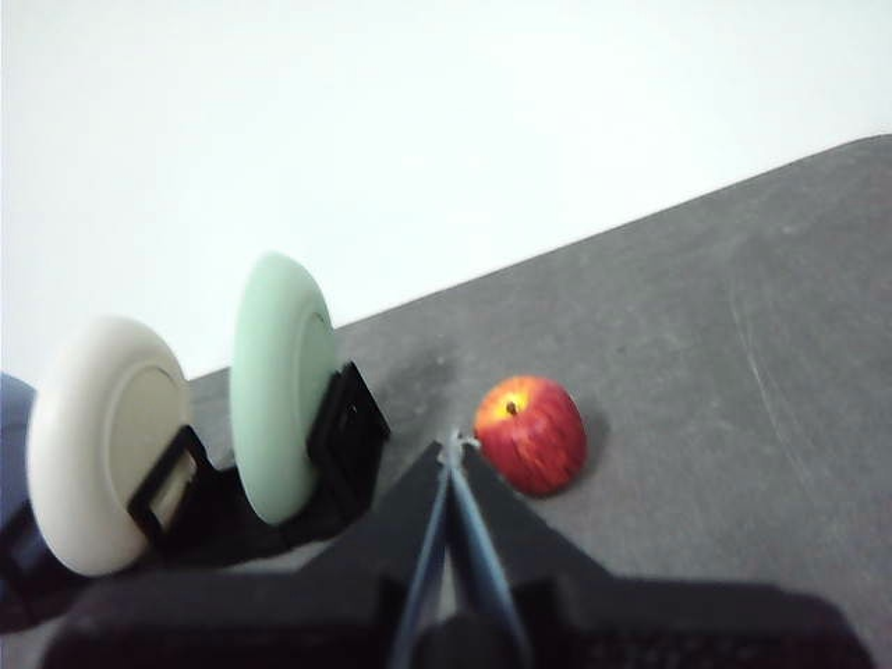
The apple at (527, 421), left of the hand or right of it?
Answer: right
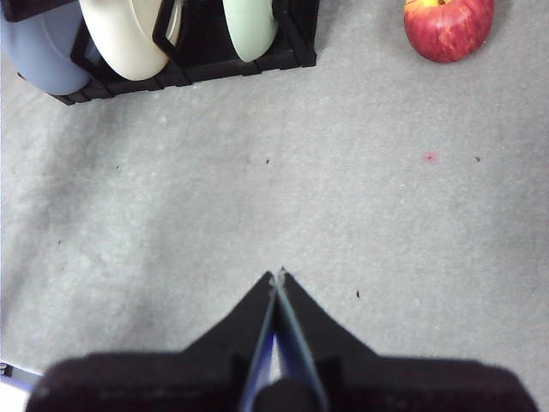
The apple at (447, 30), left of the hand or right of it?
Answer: right
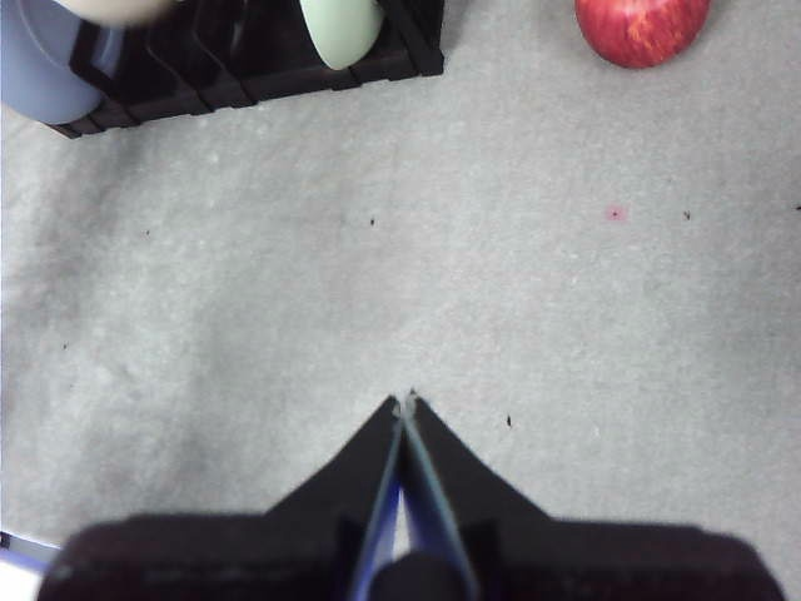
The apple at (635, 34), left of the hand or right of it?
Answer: right
